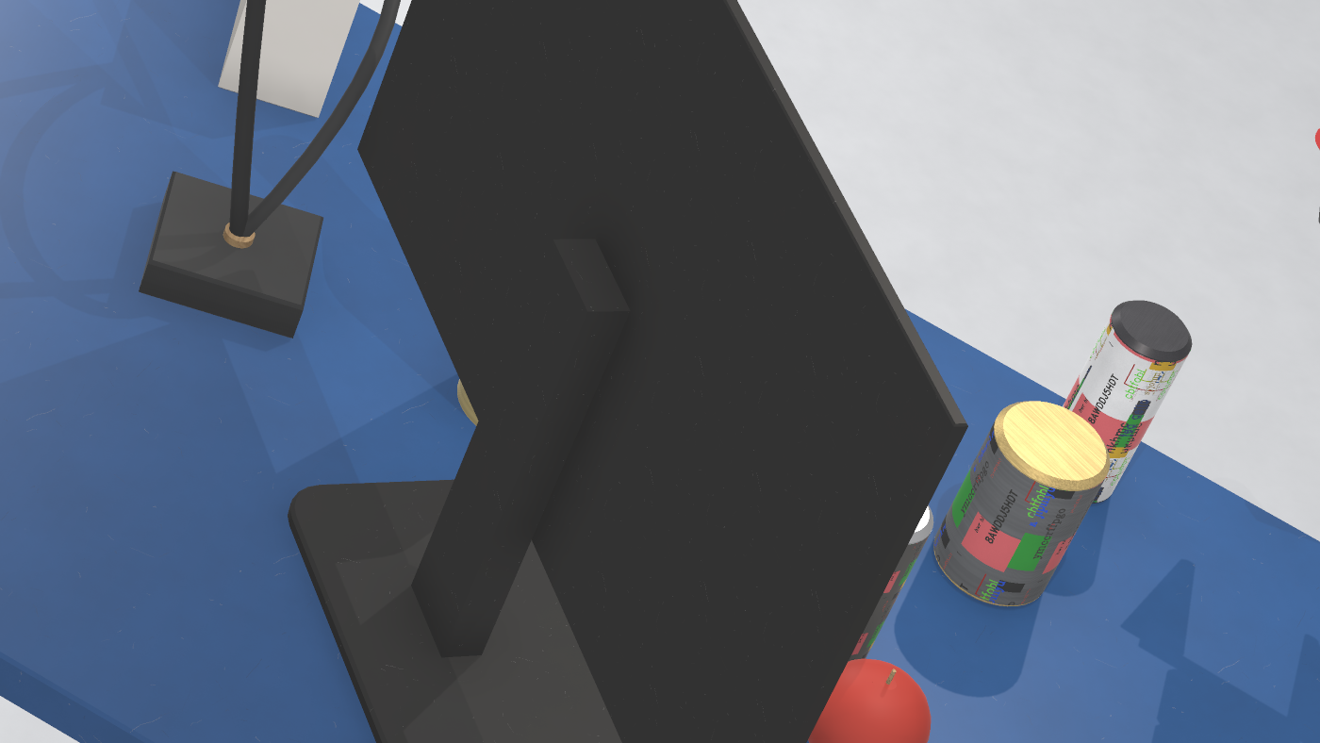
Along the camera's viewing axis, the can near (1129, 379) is 2.66 m out.
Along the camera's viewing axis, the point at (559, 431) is 2.34 m out.
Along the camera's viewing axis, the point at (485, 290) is 2.44 m out.
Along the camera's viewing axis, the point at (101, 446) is 2.49 m out.
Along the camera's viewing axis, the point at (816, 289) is 2.11 m out.
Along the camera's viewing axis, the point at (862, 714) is 2.45 m out.
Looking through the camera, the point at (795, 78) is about 4.01 m away.
